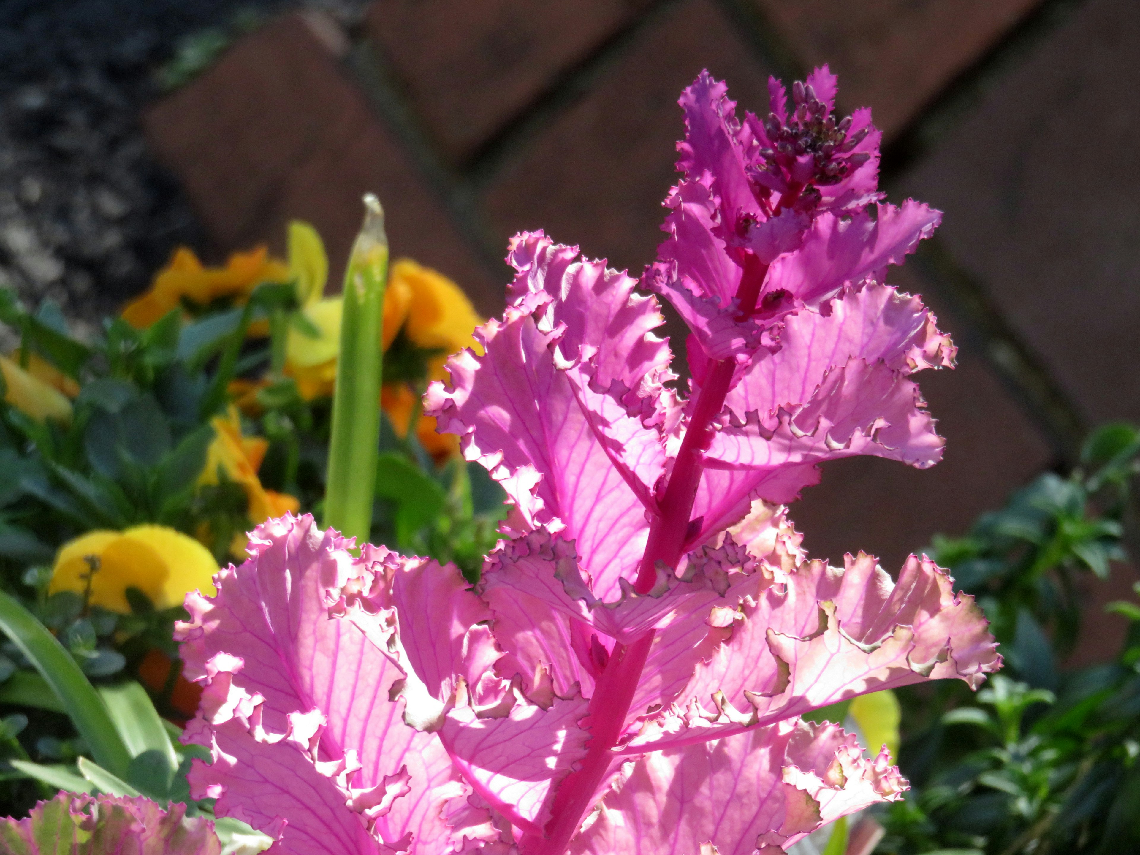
In this image, the depth of the green stem at (359, 382) is roughly 467 mm.
